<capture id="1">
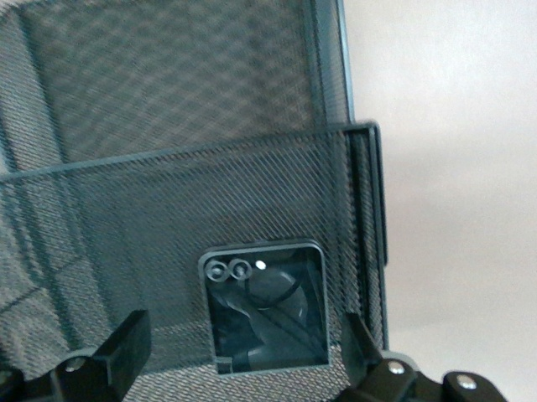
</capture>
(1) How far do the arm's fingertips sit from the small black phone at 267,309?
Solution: Around 2.9 cm.
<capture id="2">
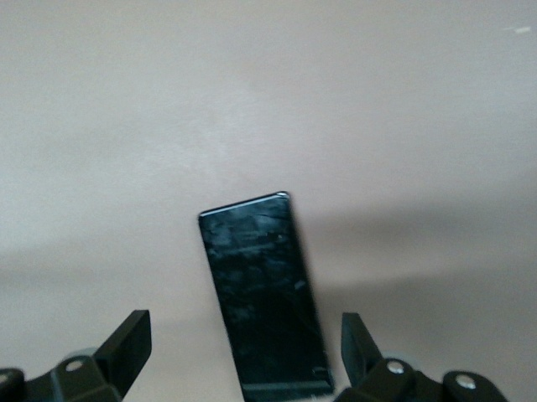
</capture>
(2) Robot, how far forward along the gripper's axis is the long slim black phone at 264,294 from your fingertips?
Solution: Around 8.5 cm.
